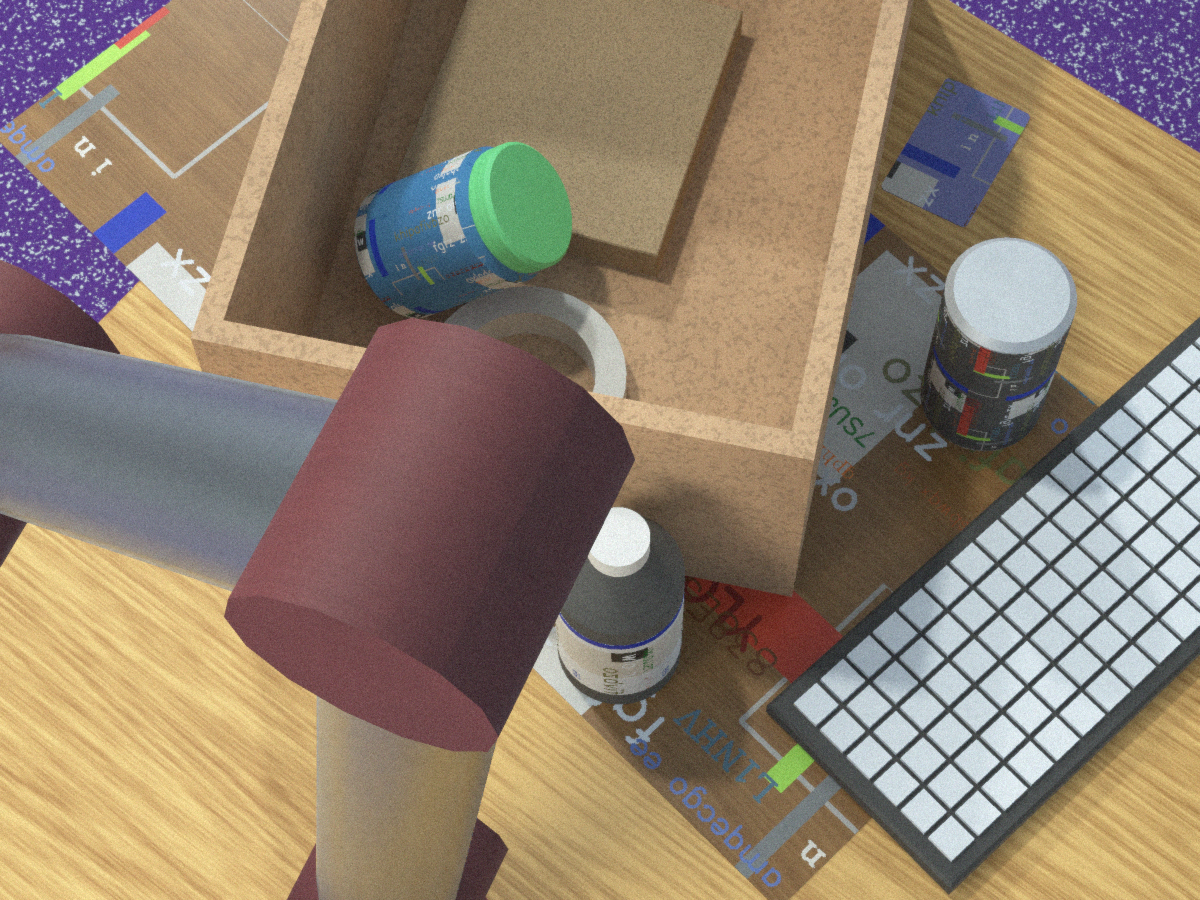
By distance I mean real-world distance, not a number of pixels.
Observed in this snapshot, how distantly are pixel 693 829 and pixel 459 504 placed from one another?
0.668 metres

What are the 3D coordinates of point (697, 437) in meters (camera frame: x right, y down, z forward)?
(0.045, -0.006, 1.139)

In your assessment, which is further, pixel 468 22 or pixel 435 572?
pixel 468 22

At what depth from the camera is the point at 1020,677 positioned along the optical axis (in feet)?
4.107

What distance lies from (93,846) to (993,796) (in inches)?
17.78

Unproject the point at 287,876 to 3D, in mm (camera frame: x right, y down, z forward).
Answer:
(-156, 213, 1228)

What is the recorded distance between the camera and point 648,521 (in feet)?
3.908

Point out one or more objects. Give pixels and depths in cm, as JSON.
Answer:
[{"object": "box", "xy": [587, 106], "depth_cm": 138.6}, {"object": "can", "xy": [997, 343], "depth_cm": 121.4}]

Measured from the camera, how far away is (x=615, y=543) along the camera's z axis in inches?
45.06

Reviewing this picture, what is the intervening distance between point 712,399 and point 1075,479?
0.650ft

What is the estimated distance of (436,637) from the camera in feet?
1.926

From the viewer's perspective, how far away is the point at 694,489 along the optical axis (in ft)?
3.911

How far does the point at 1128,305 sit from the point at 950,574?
201 mm

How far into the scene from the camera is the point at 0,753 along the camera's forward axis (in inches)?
49.47

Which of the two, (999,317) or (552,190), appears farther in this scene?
(552,190)

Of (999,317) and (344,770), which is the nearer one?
(344,770)

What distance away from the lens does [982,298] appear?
122.3 centimetres

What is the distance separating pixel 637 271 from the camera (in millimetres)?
1367
